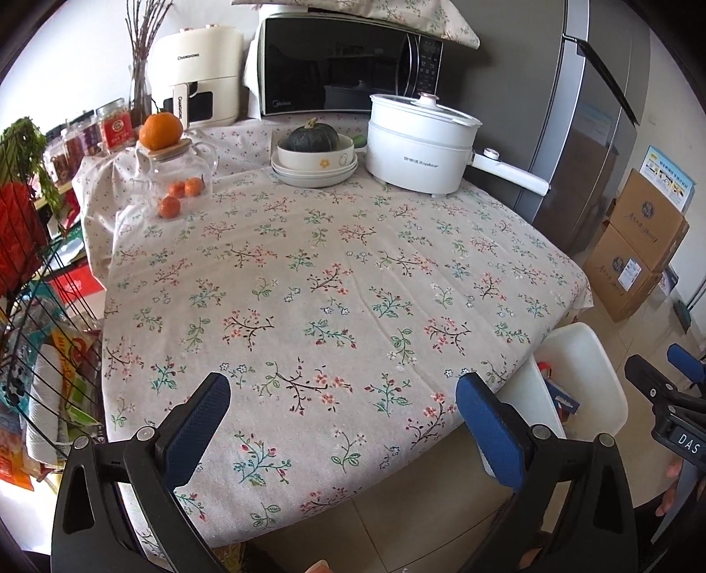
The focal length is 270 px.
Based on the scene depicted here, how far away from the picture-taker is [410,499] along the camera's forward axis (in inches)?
15.68

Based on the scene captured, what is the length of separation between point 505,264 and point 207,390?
43.8cm

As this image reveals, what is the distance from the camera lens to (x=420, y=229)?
419mm

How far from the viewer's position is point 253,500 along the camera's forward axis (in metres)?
0.16

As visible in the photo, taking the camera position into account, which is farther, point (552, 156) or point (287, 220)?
point (552, 156)

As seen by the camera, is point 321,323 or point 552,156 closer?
point 321,323

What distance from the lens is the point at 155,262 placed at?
321 mm

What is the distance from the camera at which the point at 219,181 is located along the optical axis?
49.9cm

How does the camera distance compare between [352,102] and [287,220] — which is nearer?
[287,220]

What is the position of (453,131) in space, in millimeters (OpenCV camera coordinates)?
(192, -295, 389)

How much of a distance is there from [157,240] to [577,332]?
769 mm

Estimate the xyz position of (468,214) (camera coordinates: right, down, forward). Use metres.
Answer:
(0.244, -0.164, 0.480)

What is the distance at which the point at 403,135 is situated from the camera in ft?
1.37

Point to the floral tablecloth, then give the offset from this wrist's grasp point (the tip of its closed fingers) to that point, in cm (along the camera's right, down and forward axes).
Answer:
[336,282], offset (-1.1, -5.2, 19.2)

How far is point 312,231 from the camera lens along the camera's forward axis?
1.280 feet

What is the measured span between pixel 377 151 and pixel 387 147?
0.094 ft

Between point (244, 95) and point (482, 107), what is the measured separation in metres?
0.68

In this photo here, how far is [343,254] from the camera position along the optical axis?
0.36 m
